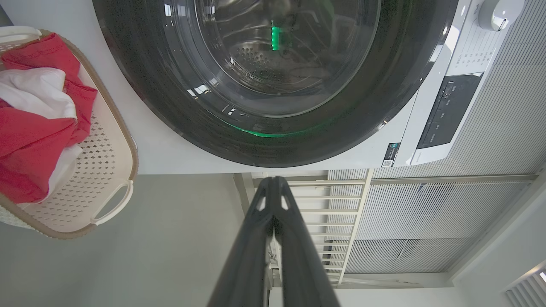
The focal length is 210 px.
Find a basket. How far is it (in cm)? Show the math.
Pixel: (63, 218)
Edges: (49, 235), (107, 92)
Span in the image = √((107 − 49)² + (235 − 92)²) = 154 px
True span ≈ 27.8 cm
Depth = focal length × true span / span in the image = 210 × 27.8 / 154 = 37.9 cm
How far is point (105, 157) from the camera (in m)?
0.46
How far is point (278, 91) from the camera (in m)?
0.42
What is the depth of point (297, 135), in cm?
43.2
